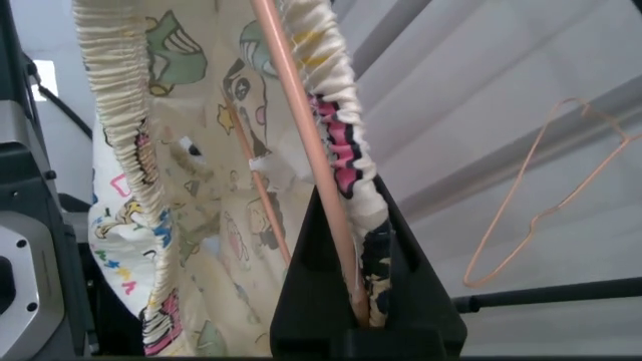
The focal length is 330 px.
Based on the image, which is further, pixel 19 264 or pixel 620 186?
pixel 620 186

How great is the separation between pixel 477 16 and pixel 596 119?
39.2 centimetres

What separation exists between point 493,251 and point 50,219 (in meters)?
0.957

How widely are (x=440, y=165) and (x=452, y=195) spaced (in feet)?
0.312

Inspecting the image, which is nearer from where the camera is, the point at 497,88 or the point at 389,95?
the point at 497,88

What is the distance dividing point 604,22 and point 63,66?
59.65 inches

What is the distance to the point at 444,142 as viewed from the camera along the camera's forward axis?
0.978 meters

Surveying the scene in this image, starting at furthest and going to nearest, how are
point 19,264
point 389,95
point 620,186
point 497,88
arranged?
1. point 389,95
2. point 497,88
3. point 620,186
4. point 19,264

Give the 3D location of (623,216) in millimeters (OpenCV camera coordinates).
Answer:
(621, 79, 654)

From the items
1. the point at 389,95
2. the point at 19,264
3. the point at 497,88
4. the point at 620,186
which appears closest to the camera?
the point at 19,264

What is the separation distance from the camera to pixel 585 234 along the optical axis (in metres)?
0.710

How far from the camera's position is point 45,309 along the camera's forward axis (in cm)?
29.5

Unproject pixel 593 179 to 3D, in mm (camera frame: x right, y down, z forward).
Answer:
(590, 5, 690)

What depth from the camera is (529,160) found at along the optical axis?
78.9cm

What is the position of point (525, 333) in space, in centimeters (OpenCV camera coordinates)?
(56.1, 42.3, 87.1)

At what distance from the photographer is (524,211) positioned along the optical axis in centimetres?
81.1

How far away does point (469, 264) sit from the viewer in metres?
0.954

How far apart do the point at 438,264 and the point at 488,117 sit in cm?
48.0

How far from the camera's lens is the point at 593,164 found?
68.7 centimetres

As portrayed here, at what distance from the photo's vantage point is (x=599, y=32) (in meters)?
0.653

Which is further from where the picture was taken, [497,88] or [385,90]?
[385,90]

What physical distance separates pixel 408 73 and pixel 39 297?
3.478 ft

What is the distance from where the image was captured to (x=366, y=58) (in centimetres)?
123.3
